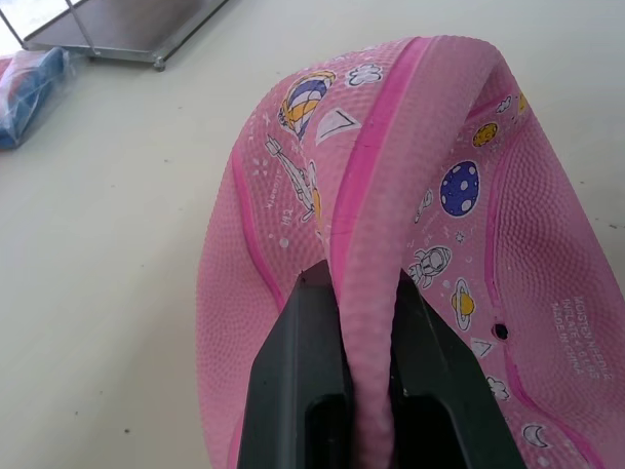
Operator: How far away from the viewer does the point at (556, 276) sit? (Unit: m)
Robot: 0.148 m
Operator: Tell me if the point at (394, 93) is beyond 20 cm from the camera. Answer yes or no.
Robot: no
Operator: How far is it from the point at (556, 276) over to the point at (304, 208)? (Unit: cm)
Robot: 10.0 cm
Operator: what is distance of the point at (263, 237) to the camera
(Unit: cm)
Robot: 12.3 cm
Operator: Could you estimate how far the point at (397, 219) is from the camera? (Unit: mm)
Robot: 64 mm
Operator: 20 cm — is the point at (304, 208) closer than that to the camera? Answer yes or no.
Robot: yes
